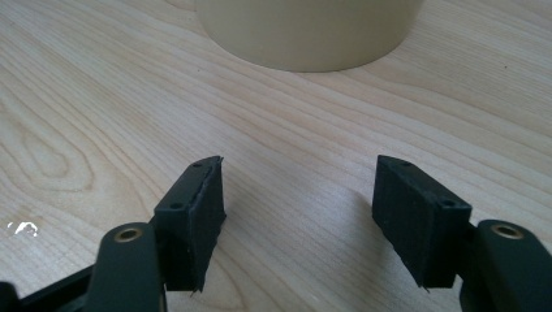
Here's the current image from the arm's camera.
Q: Depth estimate for the point at (264,242), please. In cm, please. Answer in JSON.
A: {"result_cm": 10.1}
Q: Estimate how far from the lens the point at (181,222) is. In cm, please. Answer in JSON.
A: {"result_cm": 6.3}
Q: How far is the point at (257,273) from me, looking through this camera, in cm? Answer in JSON.
A: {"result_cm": 9.5}
Q: Find the depth of the point at (379,221). In cm, please. Answer in JSON.
A: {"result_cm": 10.0}
Q: how far apart the point at (496,68) and the point at (116,117)
In cm, please. Answer in JSON.
A: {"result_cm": 19.2}
Q: Any idea how far the point at (181,222) is from the point at (30,242), in cm? Answer in JSON.
A: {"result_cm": 7.7}
Q: Which one is closer up, the point at (116,117) or the point at (30,242)? Answer in JSON.
A: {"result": "point at (30,242)"}
Q: Is the point at (496,68) less than 25cm from the camera? Answer in JSON.
A: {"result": true}
